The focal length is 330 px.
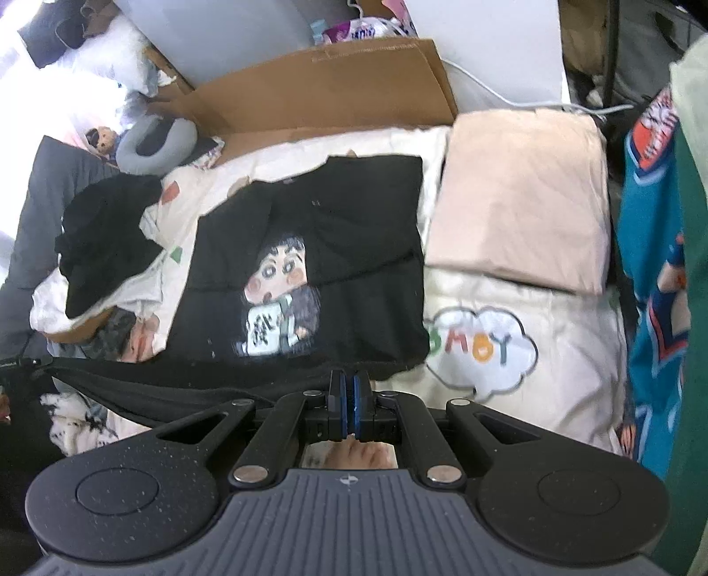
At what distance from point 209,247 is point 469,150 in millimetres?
584

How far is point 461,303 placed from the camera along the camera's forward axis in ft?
1.426

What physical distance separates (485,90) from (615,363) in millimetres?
478

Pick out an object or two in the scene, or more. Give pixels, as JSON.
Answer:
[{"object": "dark band", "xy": [146, 390]}]

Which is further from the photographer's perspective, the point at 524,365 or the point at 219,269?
the point at 219,269

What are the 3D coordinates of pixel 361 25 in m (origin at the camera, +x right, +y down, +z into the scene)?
(0.019, -0.519, 0.488)

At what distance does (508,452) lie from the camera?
61 mm

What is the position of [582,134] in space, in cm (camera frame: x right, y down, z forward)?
(37.2, -25.9, 39.2)

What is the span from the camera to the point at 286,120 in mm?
800

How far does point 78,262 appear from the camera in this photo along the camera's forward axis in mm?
645

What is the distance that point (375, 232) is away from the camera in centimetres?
53.8

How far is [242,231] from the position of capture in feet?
2.245

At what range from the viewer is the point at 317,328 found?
0.517 m

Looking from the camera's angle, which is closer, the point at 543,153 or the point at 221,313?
the point at 543,153

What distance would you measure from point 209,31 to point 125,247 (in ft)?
1.972

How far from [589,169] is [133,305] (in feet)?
3.277

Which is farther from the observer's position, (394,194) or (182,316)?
(182,316)

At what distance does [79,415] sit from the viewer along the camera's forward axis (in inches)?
24.80
